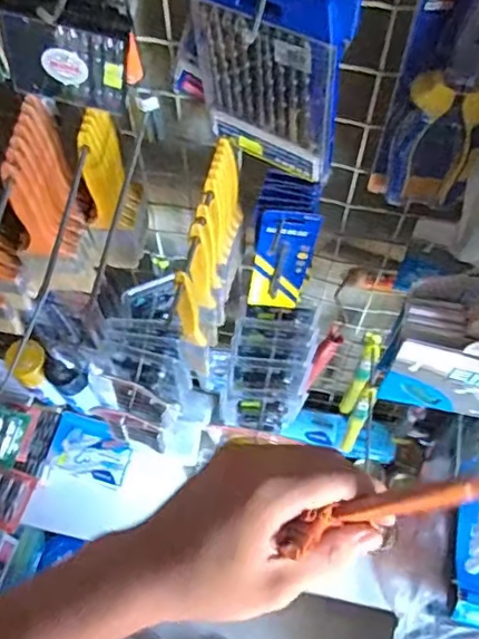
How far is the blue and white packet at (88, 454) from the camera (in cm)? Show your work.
Edges: (51, 439), (130, 461)
Physical size ~ 14.4 cm
Size in pixels = sqrt((130 - 51)**2 + (461 - 439)**2) = 82 px
Focal length ~ 630 px
Depth = focal length * physical size / size in pixels = 630 * 14.4 / 82 = 110.6 cm
